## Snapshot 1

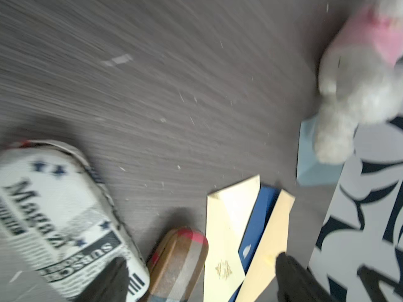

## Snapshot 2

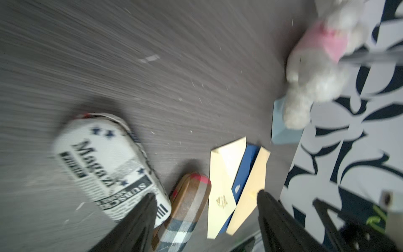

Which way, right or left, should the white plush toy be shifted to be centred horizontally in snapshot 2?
Left
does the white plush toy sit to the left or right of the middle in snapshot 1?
Right
